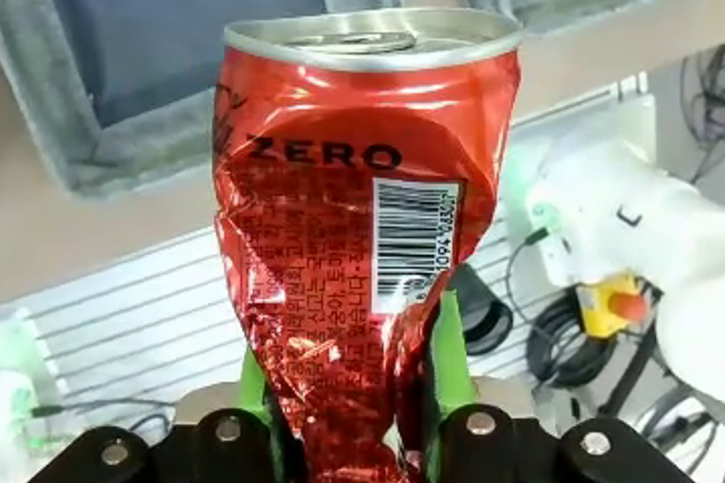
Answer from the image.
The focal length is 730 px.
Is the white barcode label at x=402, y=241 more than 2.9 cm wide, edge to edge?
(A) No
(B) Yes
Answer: (A)
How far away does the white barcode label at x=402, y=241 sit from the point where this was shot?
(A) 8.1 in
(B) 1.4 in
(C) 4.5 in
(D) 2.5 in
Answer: (C)
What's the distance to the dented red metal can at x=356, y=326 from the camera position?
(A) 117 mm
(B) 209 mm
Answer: (A)
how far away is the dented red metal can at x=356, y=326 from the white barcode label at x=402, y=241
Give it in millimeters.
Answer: 16 mm.
